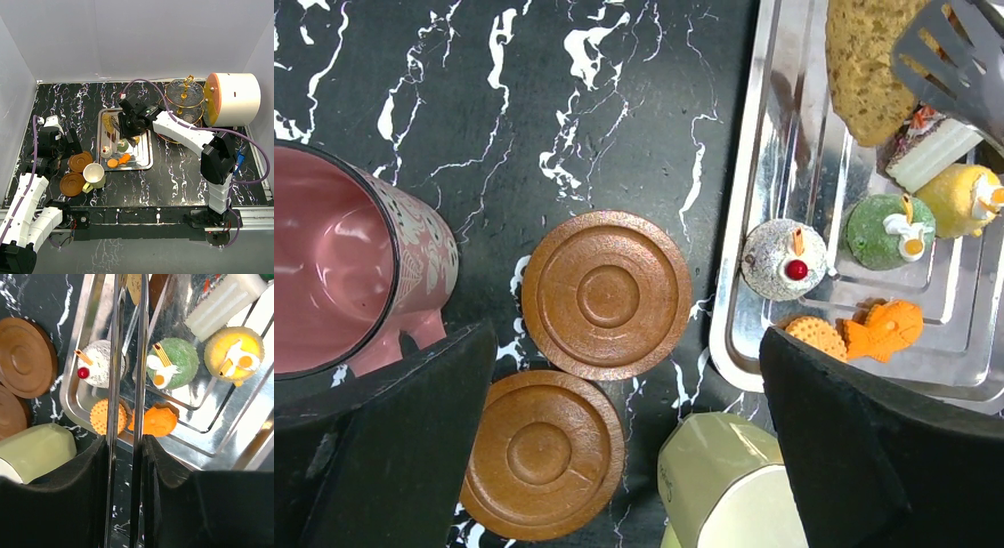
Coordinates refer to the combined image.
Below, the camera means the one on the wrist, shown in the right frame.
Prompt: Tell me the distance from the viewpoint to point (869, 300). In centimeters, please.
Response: 33.0 cm

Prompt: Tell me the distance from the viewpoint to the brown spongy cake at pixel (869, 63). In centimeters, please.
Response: 25.3 cm

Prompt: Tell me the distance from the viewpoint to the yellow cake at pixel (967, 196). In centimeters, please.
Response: 30.8 cm

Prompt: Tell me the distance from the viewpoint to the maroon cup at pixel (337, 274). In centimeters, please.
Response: 25.9 cm

